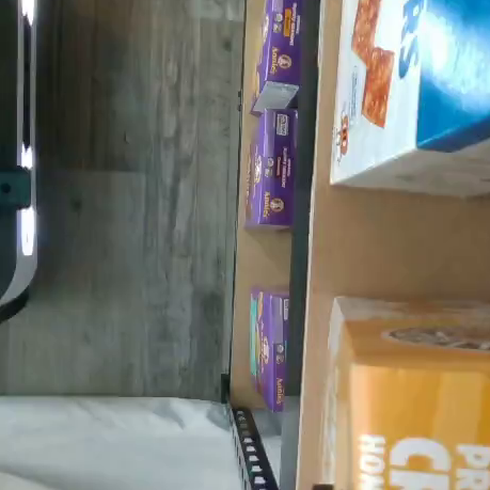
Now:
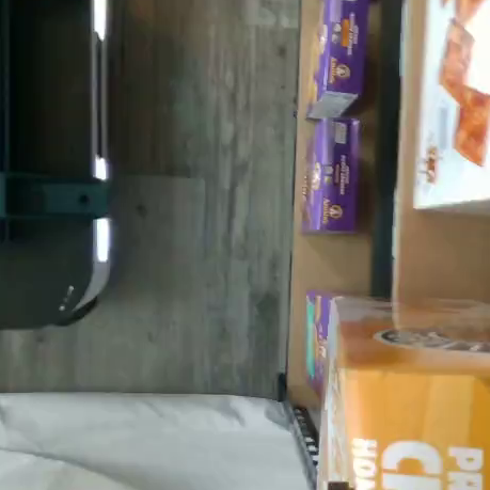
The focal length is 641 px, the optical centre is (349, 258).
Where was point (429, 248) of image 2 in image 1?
[346, 226]
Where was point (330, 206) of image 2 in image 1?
[271, 199]
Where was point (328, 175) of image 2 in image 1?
[269, 168]
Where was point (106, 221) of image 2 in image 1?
[32, 213]
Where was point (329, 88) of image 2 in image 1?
[270, 78]
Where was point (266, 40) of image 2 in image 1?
[211, 32]
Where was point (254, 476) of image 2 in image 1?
[195, 481]
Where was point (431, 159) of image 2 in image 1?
[344, 129]
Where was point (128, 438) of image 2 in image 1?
[61, 442]
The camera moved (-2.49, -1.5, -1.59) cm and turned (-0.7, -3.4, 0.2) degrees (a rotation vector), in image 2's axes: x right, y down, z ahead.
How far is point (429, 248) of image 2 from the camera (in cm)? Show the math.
In image 1: (346, 226)
Lens distortion: small
With the camera's turn undone = (346, 226) rotated by (0.7, 3.4, -0.2) degrees = (384, 218)
Shift in x = 384 − 429 = -45 px
Pixels from centre = 384 − 349 = 35 px
Depth = (focal length × move right − pixels from centre × move ahead) ÷ shift = (641 × (-2.49) − 35 × (-1.59)) ÷ (-45) = (-1596.09 − (-55.65)) ÷ (-45) = -1540.44 ÷ (-45) = 34.2 cm
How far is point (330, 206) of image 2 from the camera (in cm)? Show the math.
In image 1: (271, 199)
Lens distortion: small
With the camera's turn undone = (271, 199) rotated by (0.7, 3.4, -0.2) degrees = (309, 192)
Shift in x = 309 − 330 = -21 px
Pixels from centre = 309 − 349 = -40 px
Depth = (focal length × move right − pixels from centre × move ahead) ÷ shift = (641 × (-2.49) − (-40) × (-1.59)) ÷ (-21) = (-1596.09 − 63.6) ÷ (-21) = -1659.69 ÷ (-21) = 79.0 cm
